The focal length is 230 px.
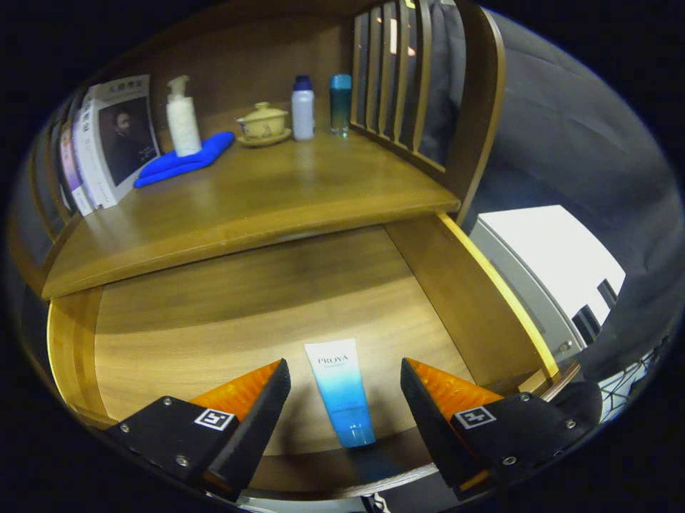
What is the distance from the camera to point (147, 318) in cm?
22.0

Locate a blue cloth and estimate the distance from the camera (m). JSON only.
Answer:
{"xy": [185, 161], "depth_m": 0.246}

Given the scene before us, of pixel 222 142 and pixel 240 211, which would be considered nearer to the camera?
pixel 240 211

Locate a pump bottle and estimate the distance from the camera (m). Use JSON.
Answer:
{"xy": [183, 122], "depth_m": 0.234}

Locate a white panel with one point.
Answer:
(551,256)

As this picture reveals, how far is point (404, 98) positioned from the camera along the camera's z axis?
0.728ft

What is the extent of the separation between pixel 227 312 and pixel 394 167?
0.889 feet

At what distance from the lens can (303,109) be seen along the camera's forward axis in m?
0.281

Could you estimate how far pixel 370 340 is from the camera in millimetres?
221

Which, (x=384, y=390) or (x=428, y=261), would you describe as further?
(x=428, y=261)

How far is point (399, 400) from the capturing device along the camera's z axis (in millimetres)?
173

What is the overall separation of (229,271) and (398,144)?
296 mm

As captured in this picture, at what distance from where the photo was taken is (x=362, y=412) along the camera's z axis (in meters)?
0.152

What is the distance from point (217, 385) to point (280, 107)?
517 millimetres

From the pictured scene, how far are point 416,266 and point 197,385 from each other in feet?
0.978

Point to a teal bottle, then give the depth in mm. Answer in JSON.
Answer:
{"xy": [340, 103], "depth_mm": 312}

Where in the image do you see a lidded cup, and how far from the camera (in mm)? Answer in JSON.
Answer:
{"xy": [263, 122], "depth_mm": 274}

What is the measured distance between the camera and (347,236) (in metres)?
0.332

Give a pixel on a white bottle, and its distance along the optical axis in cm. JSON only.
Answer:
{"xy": [302, 110], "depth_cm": 28.2}

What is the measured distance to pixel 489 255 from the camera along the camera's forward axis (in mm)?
407

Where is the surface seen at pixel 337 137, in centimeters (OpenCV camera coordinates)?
(-0.9, -23.2, 34.7)

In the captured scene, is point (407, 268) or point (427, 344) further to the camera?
point (407, 268)

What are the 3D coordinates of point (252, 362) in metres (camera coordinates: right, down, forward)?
(-0.091, 0.121, 0.200)
